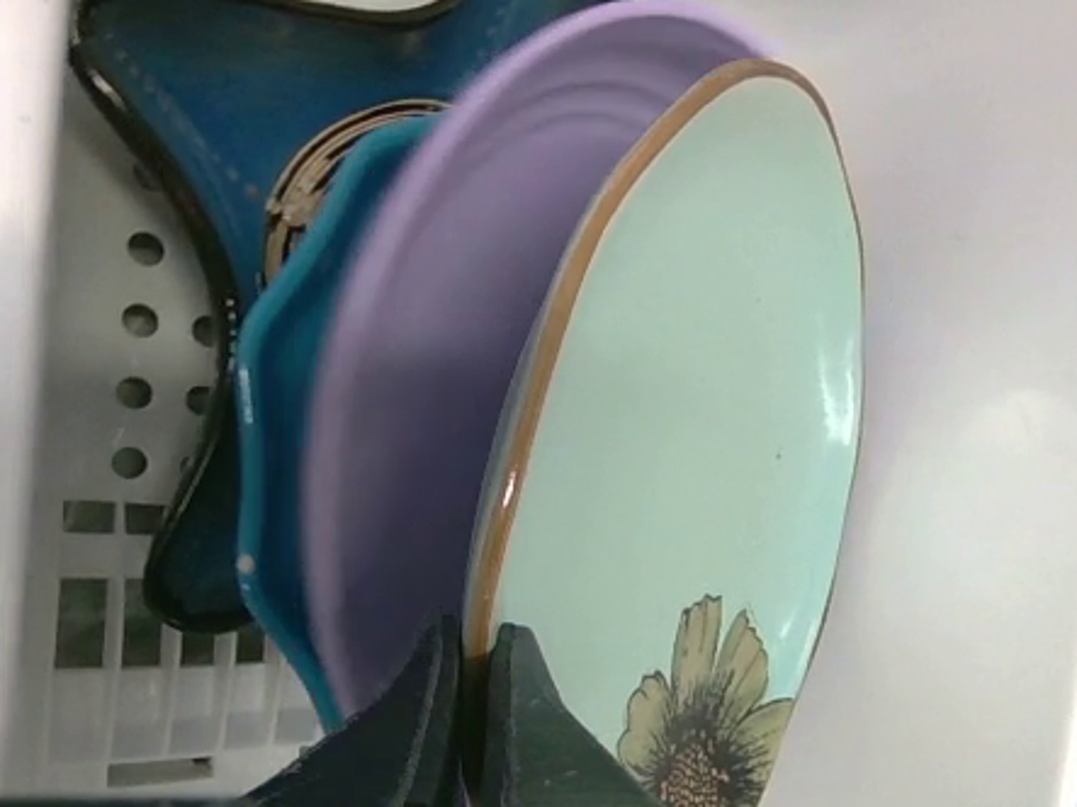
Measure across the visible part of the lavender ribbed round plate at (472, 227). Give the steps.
Real span ~ 13.7 cm
Opposite edges: (310, 610), (643, 0)
Apparent span = sqrt((643 - 310)**2 + (610 - 0)**2) = 695 px
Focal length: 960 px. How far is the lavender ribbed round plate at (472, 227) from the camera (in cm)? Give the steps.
Distance = focal length * real span / apparent span = 960 * 13.7 / 695 = 18.9 cm
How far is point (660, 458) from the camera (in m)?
0.202
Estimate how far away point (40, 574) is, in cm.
23.9
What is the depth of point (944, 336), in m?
0.288
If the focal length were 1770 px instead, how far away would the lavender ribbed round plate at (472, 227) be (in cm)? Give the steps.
Distance = focal length * real span / apparent span = 1770 * 13.7 / 695 = 34.9 cm
